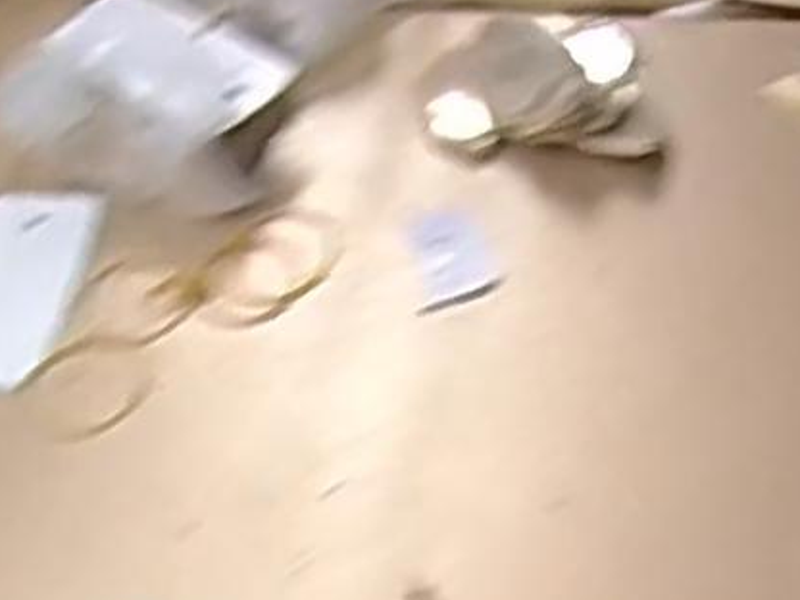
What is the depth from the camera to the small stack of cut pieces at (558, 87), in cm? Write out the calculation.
Edge pixels: (431, 139), (662, 140)
Real span across the view ≈ 10.2 cm
Span in pixels = √((662 − 431)² + (140 − 139)²) = 231 px
Focal length ≈ 1520 px
Depth = focal length × real span ÷ span in pixels = 1520 × 10.2 ÷ 231 = 67.1 cm
